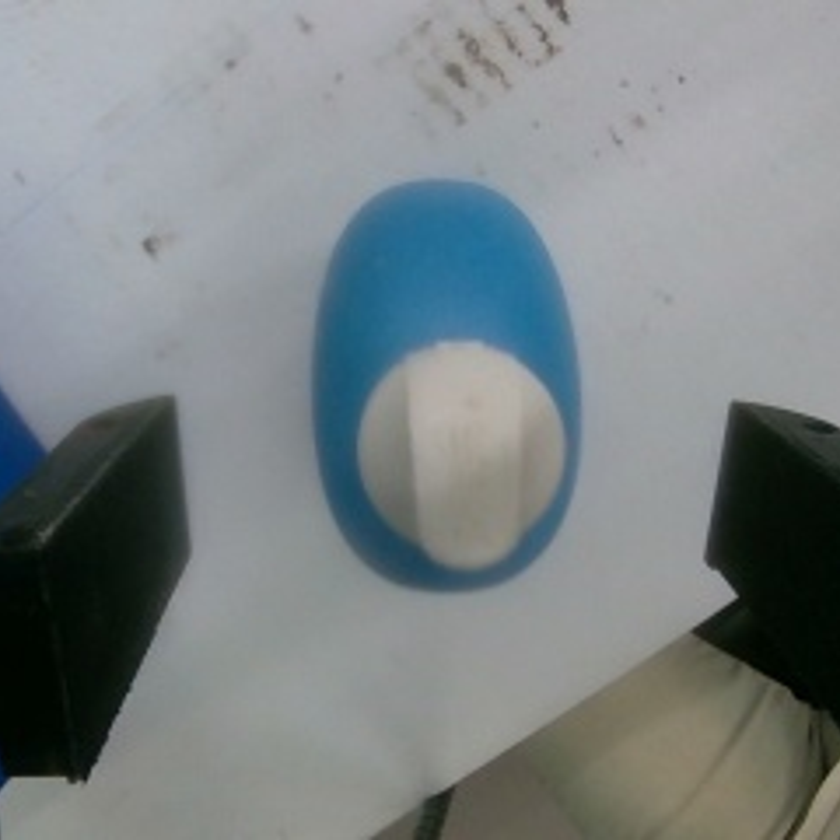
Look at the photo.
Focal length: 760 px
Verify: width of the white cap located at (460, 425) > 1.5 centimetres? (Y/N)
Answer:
Y
